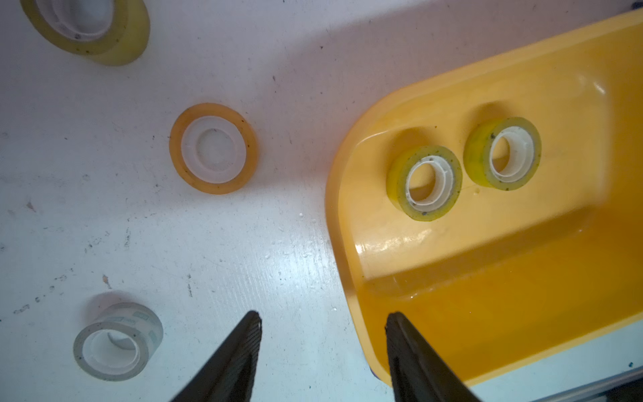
Taking 8 cm as the threshold, is the storage box seen at (392, 243) beyond it from the camera?
yes
Can you tell how far the surface at (260, 18) is from the camera?
13.8 cm
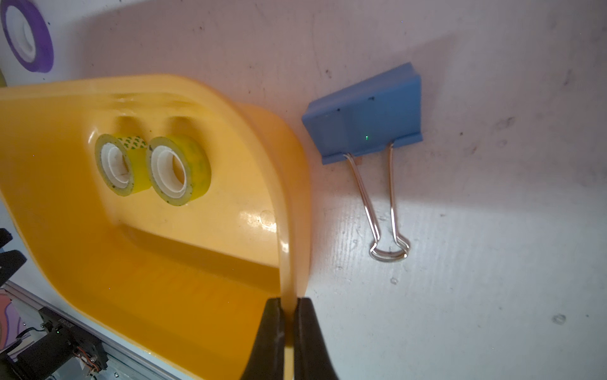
Taking 20 cm as the threshold, is the surface at (292, 104) beyond it from the camera?
no
Can you tell how far the surface at (465, 250) is from the camera?
11.6 cm
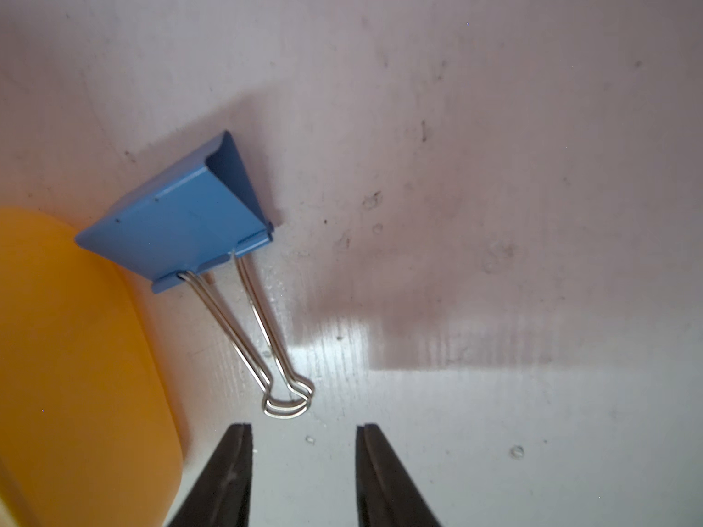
Taking 20 cm as the threshold, is the blue binder clip seen at (179, 226) beyond it from the camera?
no
Can you tell how far the surface at (565, 32) is from the camera?
7.9 cm
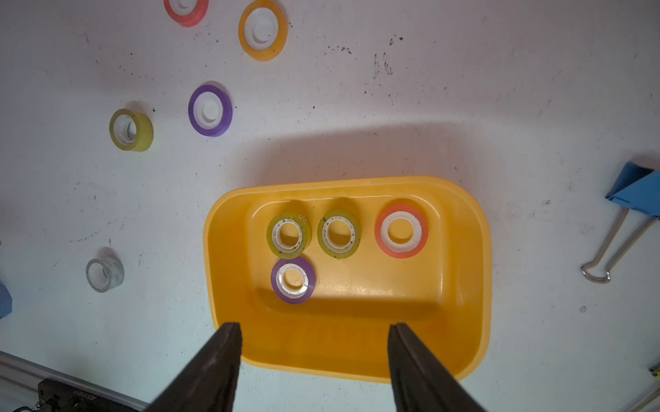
Taking 27 cm as the threshold, is the storage box seen at (471, 256) beyond it from the camera?
no
Can you tell how far the surface at (330, 371) is from the camera?
20.7 cm
